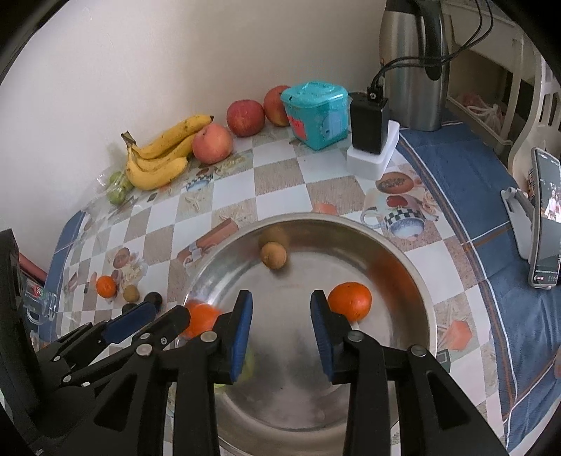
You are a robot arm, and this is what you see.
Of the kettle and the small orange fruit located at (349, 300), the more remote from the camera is the kettle.
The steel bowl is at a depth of 150 millimetres.
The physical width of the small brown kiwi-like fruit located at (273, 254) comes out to 27 millimetres.
